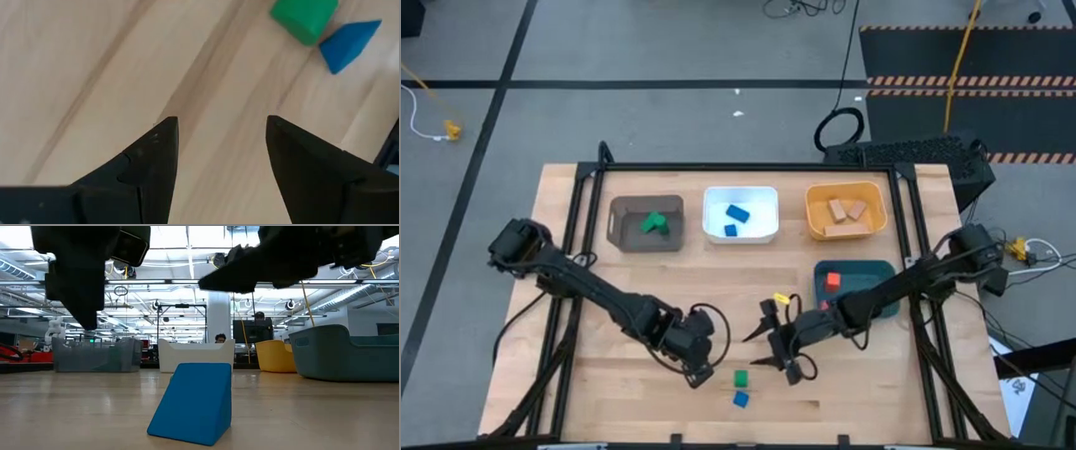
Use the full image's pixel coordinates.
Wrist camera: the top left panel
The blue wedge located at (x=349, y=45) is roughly 2.4 centimeters across.
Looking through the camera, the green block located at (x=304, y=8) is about 16.9 centimeters away.
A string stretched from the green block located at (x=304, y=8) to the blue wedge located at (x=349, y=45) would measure 4.4 centimeters.
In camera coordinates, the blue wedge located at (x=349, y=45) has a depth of 18.3 centimeters.
